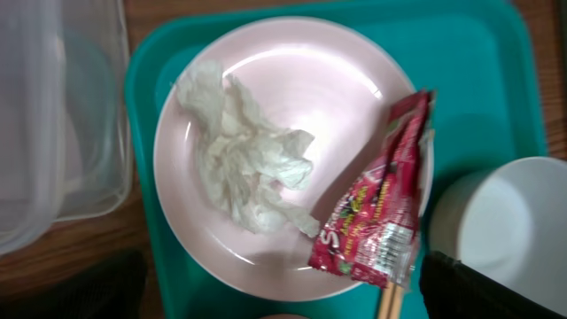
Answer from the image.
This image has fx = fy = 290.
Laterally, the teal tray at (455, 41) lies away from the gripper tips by 13.5 cm right.
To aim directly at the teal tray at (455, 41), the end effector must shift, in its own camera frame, up.
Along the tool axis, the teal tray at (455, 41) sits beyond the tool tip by 17.2 cm.
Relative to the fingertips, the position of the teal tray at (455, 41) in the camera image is higher.
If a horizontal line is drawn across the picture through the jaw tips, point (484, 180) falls above it.
